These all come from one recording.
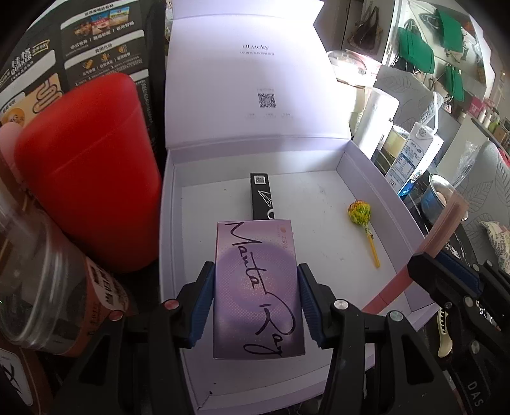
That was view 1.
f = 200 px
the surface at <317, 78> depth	20.1 centimeters
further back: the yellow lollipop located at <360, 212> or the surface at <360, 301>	the yellow lollipop located at <360, 212>
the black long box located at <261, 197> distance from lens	18.4 centimeters
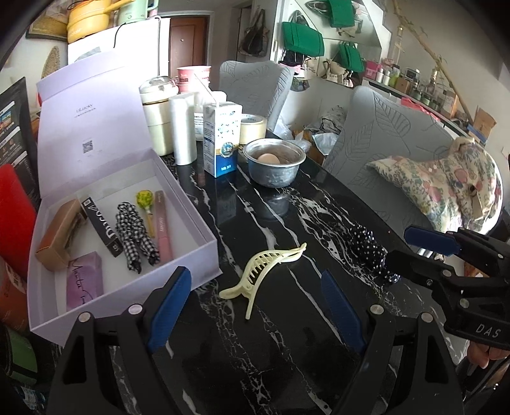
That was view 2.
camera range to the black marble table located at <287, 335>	16.0 centimeters
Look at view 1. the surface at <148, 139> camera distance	12.3 centimeters
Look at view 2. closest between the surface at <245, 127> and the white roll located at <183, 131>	the white roll located at <183, 131>
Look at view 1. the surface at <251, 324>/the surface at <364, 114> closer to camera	the surface at <251, 324>
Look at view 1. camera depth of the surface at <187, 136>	17.8 centimeters
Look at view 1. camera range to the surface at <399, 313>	6.1 centimeters
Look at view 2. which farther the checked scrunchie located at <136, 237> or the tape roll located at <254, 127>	the tape roll
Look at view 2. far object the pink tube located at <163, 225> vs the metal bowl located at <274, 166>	the metal bowl
